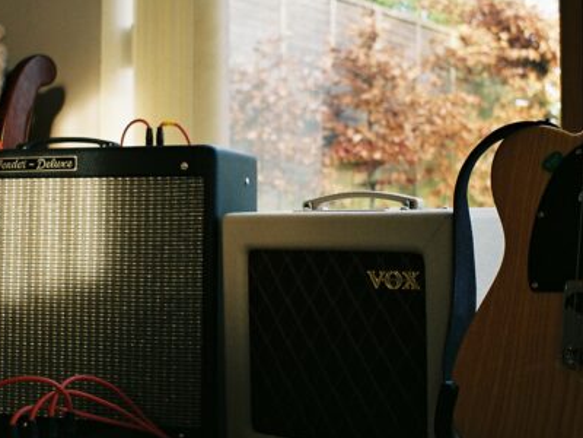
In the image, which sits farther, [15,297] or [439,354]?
[15,297]

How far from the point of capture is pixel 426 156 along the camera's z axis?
207cm

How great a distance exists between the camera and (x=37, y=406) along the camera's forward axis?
87cm

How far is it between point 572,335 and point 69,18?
1540mm

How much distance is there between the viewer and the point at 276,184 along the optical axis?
6.62 ft

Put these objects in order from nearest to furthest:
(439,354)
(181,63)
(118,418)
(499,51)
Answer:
(439,354) → (118,418) → (181,63) → (499,51)

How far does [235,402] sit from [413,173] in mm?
1180

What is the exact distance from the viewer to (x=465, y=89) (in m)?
2.04

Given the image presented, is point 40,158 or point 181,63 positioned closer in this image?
point 40,158

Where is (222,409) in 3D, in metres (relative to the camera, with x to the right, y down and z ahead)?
(-0.09, 0.26, 1.06)

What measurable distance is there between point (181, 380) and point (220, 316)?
10 centimetres

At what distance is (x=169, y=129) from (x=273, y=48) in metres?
0.52

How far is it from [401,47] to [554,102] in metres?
0.47

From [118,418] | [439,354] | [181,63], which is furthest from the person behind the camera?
[181,63]

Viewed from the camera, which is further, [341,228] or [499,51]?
[499,51]

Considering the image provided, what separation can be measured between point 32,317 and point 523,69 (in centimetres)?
138

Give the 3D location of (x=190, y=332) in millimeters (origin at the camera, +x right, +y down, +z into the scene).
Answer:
(-134, 149, 1029)

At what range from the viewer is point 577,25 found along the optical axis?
1.25 metres

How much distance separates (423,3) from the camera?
2.10m

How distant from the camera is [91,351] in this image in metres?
1.07

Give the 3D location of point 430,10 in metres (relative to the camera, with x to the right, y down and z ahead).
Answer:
(0.38, -0.56, 2.08)

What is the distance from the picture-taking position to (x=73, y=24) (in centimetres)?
190

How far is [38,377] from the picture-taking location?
3.50 feet
